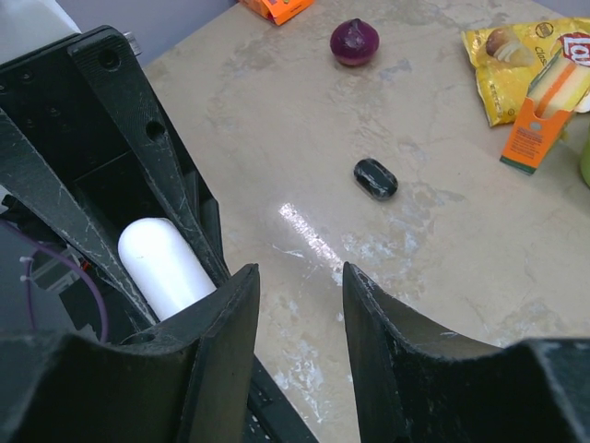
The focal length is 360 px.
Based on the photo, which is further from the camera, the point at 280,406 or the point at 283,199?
the point at 283,199

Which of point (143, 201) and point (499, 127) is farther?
point (499, 127)

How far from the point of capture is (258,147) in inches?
22.05

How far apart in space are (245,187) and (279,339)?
0.22 metres

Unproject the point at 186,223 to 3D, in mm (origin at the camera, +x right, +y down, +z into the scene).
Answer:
(-49, -1, 155)

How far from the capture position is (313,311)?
450 millimetres

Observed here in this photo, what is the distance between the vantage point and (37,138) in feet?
0.51

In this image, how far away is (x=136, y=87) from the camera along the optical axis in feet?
0.50

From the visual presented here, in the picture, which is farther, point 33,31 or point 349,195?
point 349,195

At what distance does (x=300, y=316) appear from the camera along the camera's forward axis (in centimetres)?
45.0

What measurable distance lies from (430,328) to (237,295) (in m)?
0.05

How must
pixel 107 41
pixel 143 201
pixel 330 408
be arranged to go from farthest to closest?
1. pixel 330 408
2. pixel 143 201
3. pixel 107 41

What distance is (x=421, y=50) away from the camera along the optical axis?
1.944 feet

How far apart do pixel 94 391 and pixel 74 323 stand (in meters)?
0.54

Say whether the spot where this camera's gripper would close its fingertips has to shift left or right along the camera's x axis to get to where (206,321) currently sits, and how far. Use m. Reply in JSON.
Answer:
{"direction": "left", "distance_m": 0.021}

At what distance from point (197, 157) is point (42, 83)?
429 millimetres

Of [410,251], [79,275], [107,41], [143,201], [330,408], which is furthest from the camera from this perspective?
[79,275]

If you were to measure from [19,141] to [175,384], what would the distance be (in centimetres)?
13.7

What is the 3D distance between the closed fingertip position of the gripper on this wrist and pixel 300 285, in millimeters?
321

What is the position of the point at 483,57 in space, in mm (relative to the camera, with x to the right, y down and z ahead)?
(271, -253, 537)

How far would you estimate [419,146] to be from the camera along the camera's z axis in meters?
0.52

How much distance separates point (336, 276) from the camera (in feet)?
1.52

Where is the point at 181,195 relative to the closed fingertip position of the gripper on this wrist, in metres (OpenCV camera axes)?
(-0.051, -0.032, 0.006)

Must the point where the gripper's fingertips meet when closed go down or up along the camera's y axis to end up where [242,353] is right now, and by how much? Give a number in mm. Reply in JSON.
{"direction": "down", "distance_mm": 20}

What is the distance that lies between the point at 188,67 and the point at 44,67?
565 millimetres

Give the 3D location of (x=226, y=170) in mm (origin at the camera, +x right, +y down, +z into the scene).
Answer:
(-115, -86, 552)

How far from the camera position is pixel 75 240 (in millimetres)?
144
